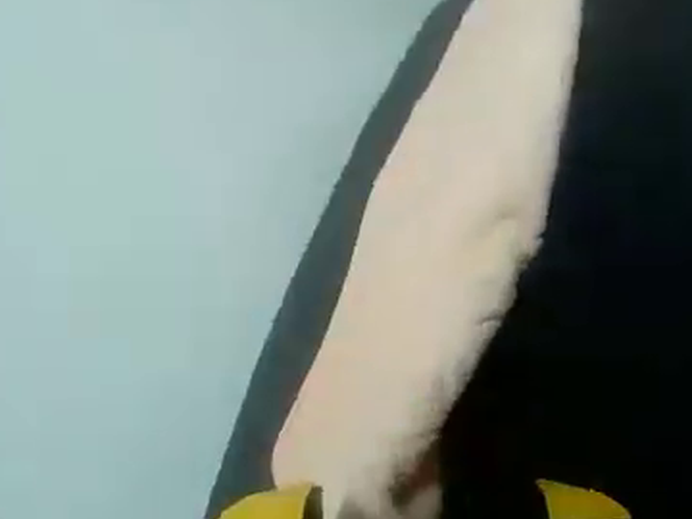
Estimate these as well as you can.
Estimate how far the spot at (689,300) lies from the spot at (143,160) in the physical scene. Give it in mm.
Answer: 563mm.
In terms of depth, which comes first from the camera: the spot at (91,295) or the spot at (260,179)?
Answer: The spot at (91,295).
how far is the spot at (212,483) from the spot at (260,179) in real life
Give it in mm.
Answer: 412mm.
Could you tell me how far apart the spot at (91,295) and the spot at (179,248) really are in mm?
Answer: 132mm.
What's the distance from my viewpoint to the spot at (248,93) in mm?
Answer: 556mm.
farther from camera: the spot at (143,160) or the spot at (689,300)?
Answer: The spot at (143,160).
